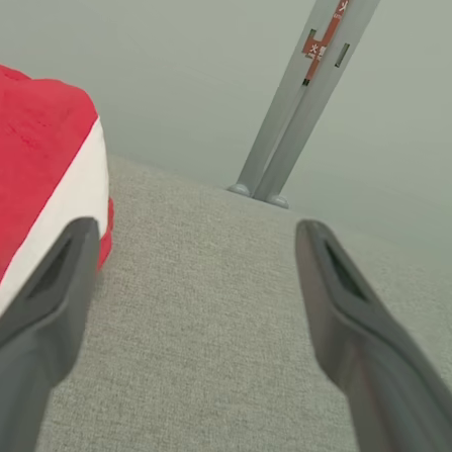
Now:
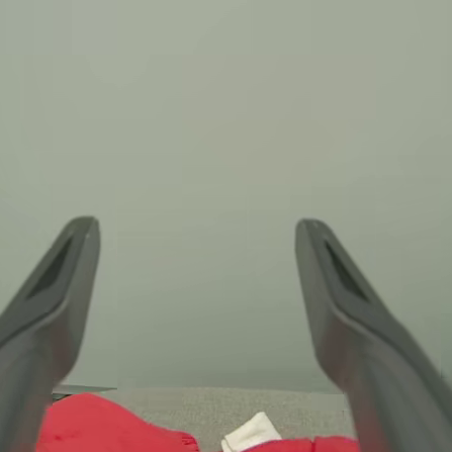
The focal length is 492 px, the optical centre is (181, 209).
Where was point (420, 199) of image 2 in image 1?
[207, 63]
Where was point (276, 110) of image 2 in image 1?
out of view
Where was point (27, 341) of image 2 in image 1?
on the gripper
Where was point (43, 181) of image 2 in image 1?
out of view
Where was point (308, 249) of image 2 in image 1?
on the gripper
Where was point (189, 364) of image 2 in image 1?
out of view
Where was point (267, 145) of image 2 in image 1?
out of view
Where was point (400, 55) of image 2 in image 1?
out of view
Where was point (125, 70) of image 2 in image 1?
out of view
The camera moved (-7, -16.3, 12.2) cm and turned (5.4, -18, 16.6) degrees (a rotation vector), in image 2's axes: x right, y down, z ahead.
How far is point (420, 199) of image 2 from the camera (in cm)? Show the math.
Same point in image 1: (207, 63)
Lens distortion: small
With the camera's turn undone = (207, 63) rotated by (-5.4, 18, -16.6) degrees = (326, 81)
Parallax in y = 81 - 199 = -118 px
Pixels from centre = 81 - 209 = -128 px
Depth = (focal length · move down - pixels from centre · move ahead) / parallax = (492 · (-16.3) - (-128) · 12.2) / (-118) = (-8019.6 - (-1561.6)) / (-118) = -6458 / (-118) = 54.7 cm
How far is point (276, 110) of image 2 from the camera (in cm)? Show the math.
Same point in image 1: out of view, so can't triangulate
Depth ≈ 53.5 cm
